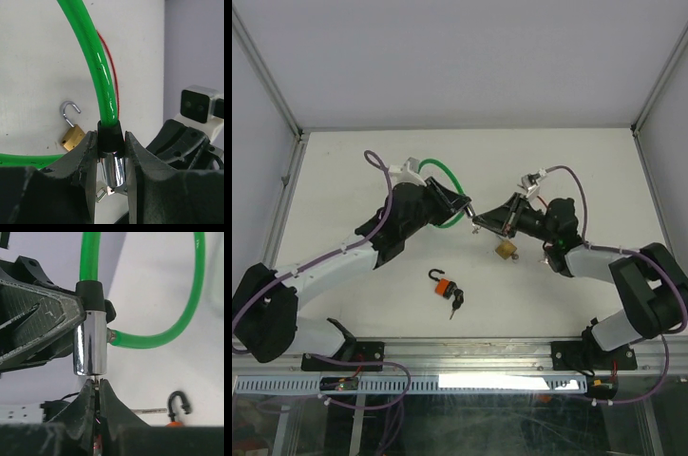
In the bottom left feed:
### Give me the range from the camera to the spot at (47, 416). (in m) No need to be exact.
0.49

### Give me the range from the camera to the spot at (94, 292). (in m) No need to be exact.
0.14

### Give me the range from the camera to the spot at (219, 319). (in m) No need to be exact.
0.28

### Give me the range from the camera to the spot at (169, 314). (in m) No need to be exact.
0.38

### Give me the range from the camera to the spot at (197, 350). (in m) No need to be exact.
0.30

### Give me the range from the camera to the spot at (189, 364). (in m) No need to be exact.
0.31

